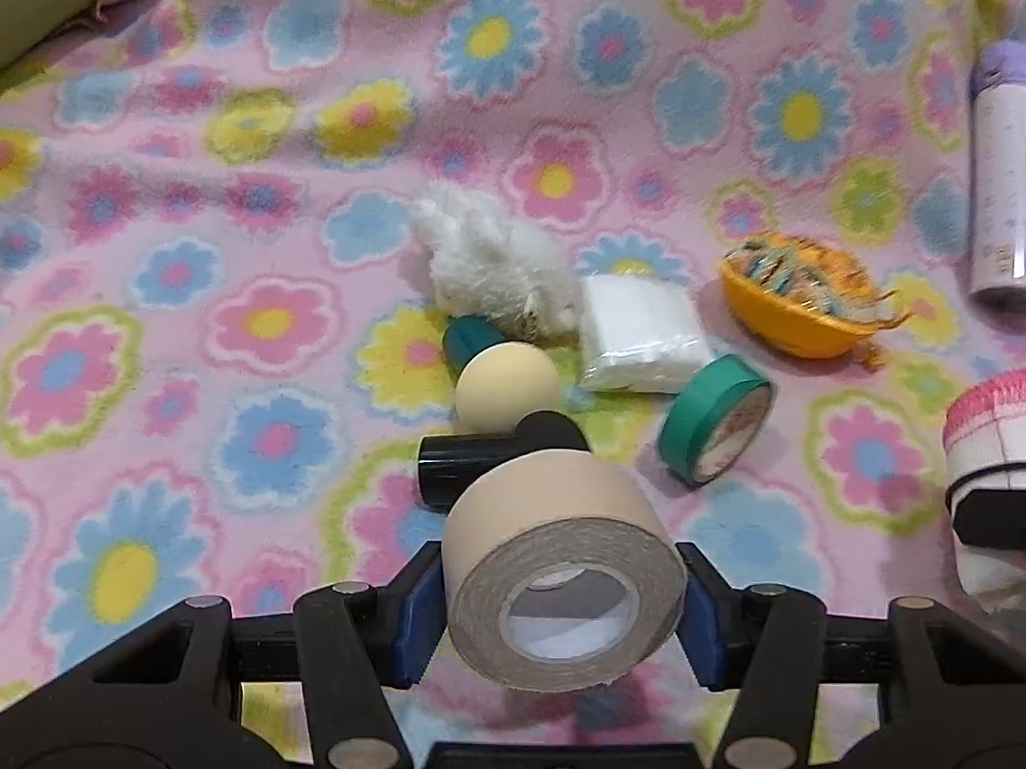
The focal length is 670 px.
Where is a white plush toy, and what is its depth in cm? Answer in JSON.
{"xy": [495, 266], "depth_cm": 25.7}
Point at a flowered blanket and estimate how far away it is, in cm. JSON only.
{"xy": [140, 364], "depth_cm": 23.8}
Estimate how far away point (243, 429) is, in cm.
23.0
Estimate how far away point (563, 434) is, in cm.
22.0
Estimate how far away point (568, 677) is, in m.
0.134
